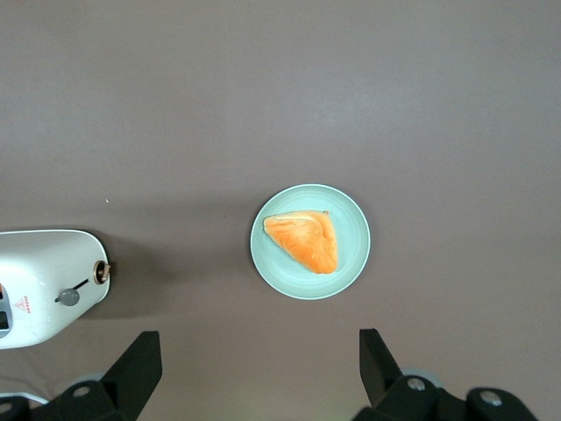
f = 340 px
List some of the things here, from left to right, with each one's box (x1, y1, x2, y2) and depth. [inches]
1. white toaster: [0, 230, 110, 349], 17.5 in
2. light green plate: [251, 184, 371, 300], 23.1 in
3. bread slice: [264, 210, 337, 274], 21.1 in

